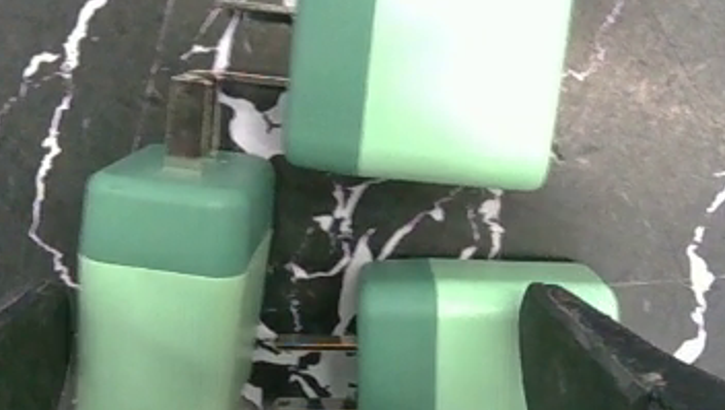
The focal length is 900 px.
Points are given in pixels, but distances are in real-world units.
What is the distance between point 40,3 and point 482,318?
4.14 inches

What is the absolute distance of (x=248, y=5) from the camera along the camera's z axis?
0.568ft

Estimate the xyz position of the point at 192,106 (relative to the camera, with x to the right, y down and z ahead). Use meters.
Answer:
(-0.029, -0.017, 0.153)

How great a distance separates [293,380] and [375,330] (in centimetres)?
3.7

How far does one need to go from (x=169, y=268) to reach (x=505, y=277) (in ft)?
0.20

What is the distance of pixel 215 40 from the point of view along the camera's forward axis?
175mm

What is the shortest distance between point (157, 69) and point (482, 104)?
0.07 metres

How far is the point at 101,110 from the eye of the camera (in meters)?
0.18

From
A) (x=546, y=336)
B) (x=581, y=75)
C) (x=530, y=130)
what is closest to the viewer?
(x=546, y=336)

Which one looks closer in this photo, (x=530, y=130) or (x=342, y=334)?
(x=530, y=130)

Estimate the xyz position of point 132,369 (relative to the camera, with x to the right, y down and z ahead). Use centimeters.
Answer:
(-3.7, 2.7, 14.3)

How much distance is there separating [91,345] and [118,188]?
0.086 feet

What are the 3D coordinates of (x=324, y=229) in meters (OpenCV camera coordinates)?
(-0.008, 0.005, 0.180)

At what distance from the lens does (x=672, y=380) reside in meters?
0.10

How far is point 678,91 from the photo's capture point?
0.573ft

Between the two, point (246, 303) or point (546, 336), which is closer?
point (546, 336)

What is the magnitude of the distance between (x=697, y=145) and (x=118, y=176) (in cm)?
11.0

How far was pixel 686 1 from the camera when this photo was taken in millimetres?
172

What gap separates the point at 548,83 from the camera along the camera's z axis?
148mm

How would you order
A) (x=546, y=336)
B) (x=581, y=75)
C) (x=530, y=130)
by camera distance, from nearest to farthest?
(x=546, y=336) < (x=530, y=130) < (x=581, y=75)

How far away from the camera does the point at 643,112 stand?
0.17m

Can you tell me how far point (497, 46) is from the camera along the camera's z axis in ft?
0.48

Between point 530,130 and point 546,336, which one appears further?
point 530,130
